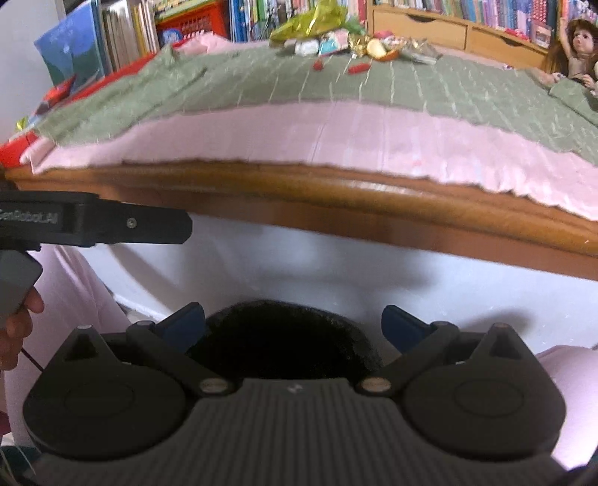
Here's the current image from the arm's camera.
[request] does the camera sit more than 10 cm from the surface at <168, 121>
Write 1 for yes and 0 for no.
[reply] 1
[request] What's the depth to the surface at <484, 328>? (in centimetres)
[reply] Around 29.8 cm
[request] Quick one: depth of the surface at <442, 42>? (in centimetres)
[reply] Around 47.1 cm
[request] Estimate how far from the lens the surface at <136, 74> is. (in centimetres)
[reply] Around 38.9 cm
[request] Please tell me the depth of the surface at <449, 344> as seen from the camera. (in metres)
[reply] Around 0.070 m
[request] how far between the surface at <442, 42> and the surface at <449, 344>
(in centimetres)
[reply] Around 70.7 cm
